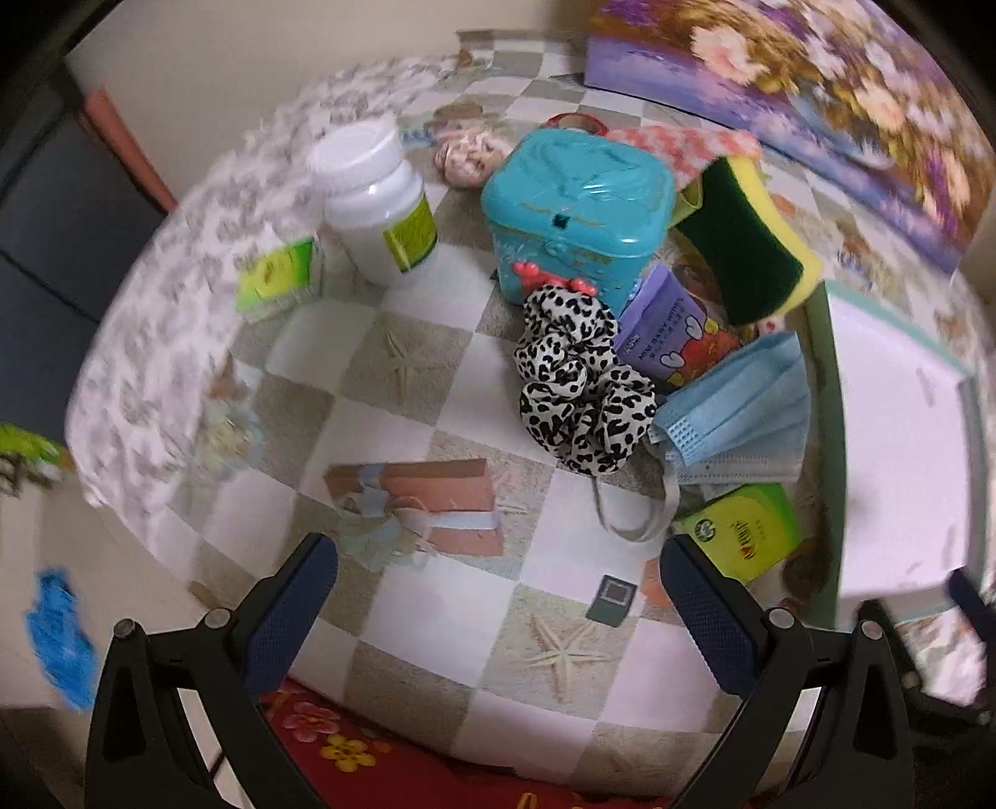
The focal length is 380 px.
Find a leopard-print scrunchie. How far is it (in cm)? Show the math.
Pixel: (586, 406)
Edges: (528, 297), (622, 465)
Apparent span = √((622 − 528)² + (465 − 297)²) = 193 px
True span ≈ 9.8 cm
Depth = focal length × true span / apparent span = 380 × 9.8 / 193 = 19.3 cm
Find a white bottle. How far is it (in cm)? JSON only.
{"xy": [378, 209], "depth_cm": 17.7}
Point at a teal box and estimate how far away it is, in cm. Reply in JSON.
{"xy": [576, 203], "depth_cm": 14.9}
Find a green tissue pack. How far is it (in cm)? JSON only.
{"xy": [745, 532], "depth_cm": 16.3}
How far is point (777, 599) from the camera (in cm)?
17.1
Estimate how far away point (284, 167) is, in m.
0.320
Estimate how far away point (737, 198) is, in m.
0.159
